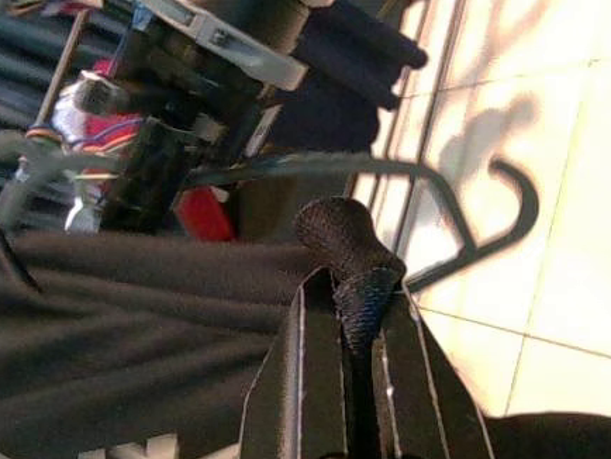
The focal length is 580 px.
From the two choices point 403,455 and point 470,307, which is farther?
point 470,307

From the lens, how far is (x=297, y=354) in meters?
0.08

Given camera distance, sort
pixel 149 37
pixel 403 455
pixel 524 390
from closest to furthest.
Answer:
pixel 403 455 < pixel 149 37 < pixel 524 390

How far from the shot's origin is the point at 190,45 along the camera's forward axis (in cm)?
20.3

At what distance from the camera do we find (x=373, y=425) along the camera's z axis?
3.07 inches

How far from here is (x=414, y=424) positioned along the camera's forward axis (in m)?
0.07

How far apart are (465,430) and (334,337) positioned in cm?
2.1

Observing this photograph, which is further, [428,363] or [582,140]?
[582,140]

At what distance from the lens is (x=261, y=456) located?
6.7cm

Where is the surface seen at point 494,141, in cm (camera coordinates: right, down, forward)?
(32.4, -15.2, 99.1)

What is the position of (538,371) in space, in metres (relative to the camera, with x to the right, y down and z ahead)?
(0.333, 0.202, 0.837)

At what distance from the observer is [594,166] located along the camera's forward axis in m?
0.86

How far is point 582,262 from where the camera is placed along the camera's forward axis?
83.4 centimetres

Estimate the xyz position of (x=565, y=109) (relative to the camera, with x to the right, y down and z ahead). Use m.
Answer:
(0.408, -0.190, 0.908)

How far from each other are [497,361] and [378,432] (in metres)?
0.86

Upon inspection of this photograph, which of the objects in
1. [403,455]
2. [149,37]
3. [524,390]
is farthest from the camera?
[524,390]

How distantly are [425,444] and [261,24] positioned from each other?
0.559ft

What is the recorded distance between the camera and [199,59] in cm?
20.5

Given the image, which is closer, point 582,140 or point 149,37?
point 149,37

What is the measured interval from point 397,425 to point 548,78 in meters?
1.00

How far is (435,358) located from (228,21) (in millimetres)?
158

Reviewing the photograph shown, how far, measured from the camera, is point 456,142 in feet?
3.49
